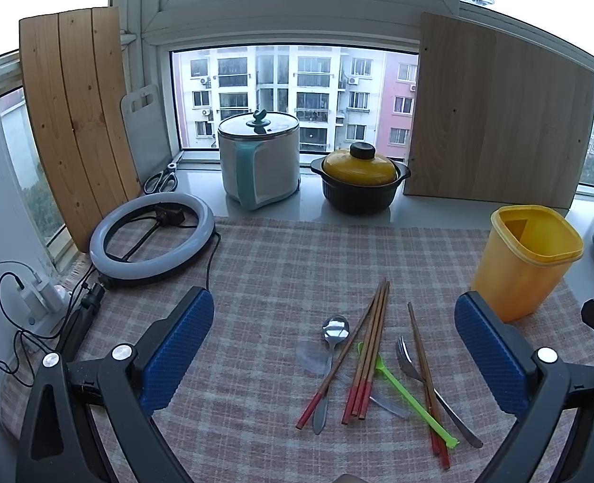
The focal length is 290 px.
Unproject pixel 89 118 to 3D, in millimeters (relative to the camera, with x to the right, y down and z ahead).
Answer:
(-410, -217, 422)

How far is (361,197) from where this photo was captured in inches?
20.72

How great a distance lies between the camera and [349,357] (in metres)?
0.336

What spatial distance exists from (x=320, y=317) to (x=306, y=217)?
23.3 cm

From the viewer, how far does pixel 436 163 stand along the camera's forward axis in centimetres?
57.8

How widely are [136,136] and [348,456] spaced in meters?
0.718

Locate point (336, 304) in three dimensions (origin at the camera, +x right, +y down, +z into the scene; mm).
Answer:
(54, 89, 401)

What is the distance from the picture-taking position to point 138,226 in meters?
0.532

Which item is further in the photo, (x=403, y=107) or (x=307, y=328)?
(x=403, y=107)

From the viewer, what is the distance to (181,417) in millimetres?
271

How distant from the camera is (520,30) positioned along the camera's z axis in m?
0.412

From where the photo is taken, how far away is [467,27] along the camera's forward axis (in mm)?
401

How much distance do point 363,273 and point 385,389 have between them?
19.3cm

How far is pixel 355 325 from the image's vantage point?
374mm

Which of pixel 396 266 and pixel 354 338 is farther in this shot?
pixel 396 266

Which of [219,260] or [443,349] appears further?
[219,260]

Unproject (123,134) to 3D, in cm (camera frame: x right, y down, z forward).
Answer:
(-39.5, -22.2, 53.8)

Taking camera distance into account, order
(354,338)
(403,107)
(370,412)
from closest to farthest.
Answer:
(370,412), (354,338), (403,107)

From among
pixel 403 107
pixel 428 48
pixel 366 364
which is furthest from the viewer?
pixel 403 107

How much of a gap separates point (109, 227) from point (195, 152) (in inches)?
14.33

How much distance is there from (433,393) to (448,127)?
0.521m

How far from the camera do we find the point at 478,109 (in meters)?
0.496

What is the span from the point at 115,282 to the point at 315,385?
0.346m
